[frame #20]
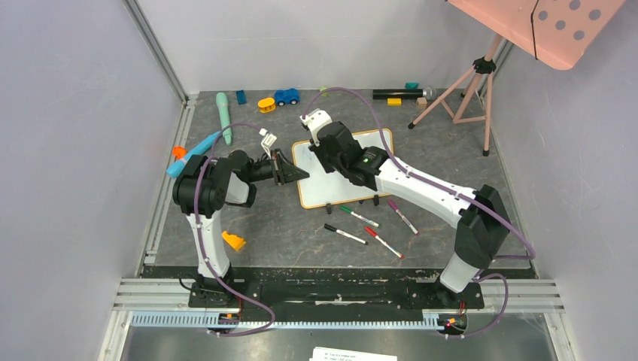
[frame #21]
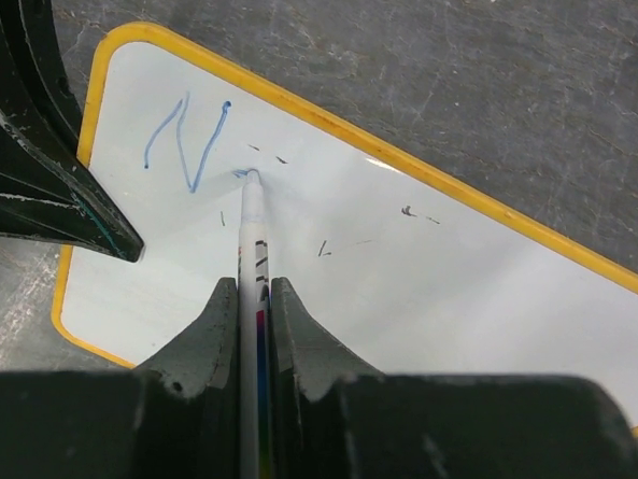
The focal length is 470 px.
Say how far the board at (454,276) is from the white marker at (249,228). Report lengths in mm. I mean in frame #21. ~93 millimeters
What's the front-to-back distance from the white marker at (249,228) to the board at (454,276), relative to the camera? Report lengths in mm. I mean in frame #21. ~44 millimeters
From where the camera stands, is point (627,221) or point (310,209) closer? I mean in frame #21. Point (310,209)
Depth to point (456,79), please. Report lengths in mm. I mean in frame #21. ~382 millimeters
